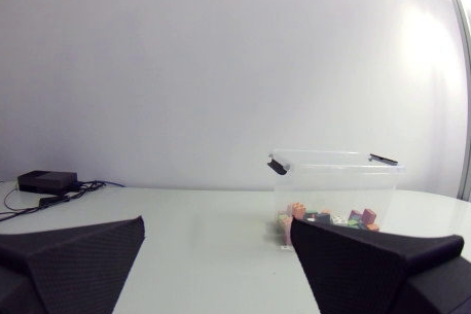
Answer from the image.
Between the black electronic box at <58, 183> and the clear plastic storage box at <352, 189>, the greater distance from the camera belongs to the black electronic box.
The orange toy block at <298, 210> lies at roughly 401 mm from the camera.
